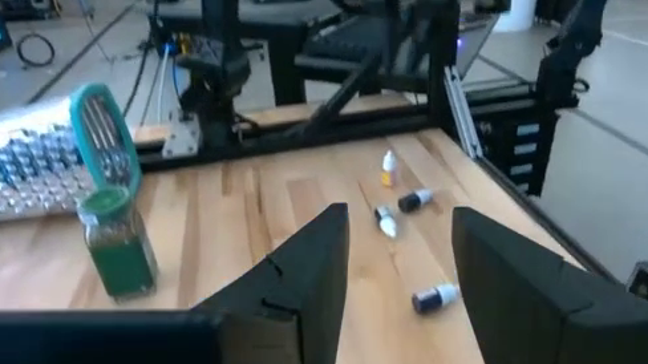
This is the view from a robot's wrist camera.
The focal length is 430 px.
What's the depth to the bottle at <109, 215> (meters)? Approximately 0.375 meters.
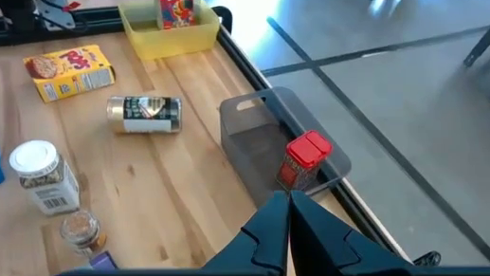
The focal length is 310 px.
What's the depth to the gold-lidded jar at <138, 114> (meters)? Approximately 0.480 meters.
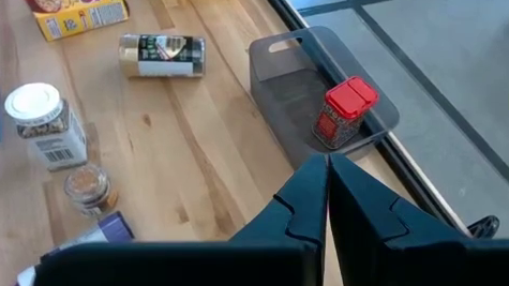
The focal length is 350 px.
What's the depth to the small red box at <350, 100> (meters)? Approximately 0.443 meters.
